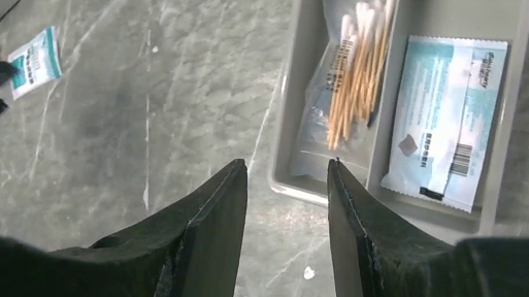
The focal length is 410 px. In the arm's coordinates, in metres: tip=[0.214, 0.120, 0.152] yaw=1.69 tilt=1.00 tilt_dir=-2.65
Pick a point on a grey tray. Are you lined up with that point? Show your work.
Grey tray: at (465, 6)
Spot straight below the gripper: (396, 152)
Offset right in the picture ≈ 0.043 m
Offset up in the picture ≈ 0.092 m
Picture right, in the arm's axes = (cos(yaw), sin(yaw)) = (cos(1.69), sin(1.69)) = (-0.119, 0.993)
Picture up, in the arm's axes = (-sin(yaw), cos(yaw)) = (-0.993, -0.119)
Move = offset right × picture right + offset up × picture up = 0.043 × (-0.119, 0.993) + 0.092 × (-0.993, -0.119) = (-0.096, 0.032) m
Goal = tip + move = (0.214, 0.120) + (-0.096, 0.032) = (0.118, 0.152) m
Distance to move = √((-0.096)² + 0.032²) = 0.101 m
Lined up (within 0.02 m)? 0.101 ≥ 0.02, so no
